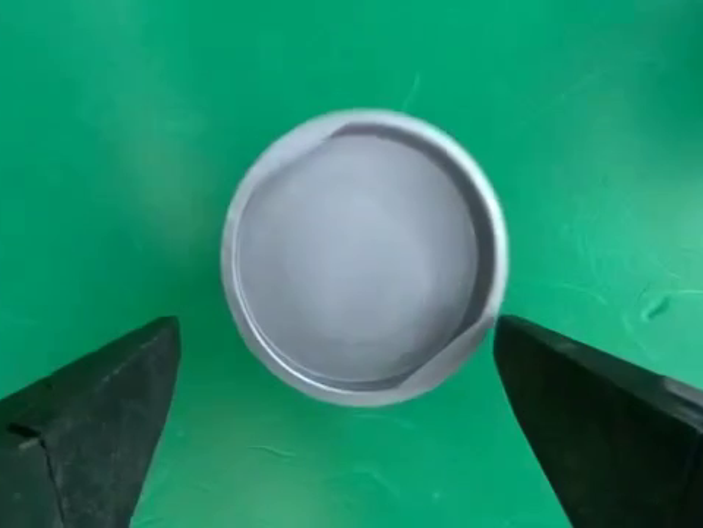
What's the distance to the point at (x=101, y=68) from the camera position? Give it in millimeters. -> 125 mm
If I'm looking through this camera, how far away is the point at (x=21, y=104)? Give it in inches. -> 4.8 in
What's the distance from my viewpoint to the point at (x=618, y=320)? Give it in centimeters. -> 15.1 cm
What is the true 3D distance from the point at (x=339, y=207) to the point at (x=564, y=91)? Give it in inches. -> 3.5 in
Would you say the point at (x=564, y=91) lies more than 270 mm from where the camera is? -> nope
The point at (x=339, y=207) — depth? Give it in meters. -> 0.106 m
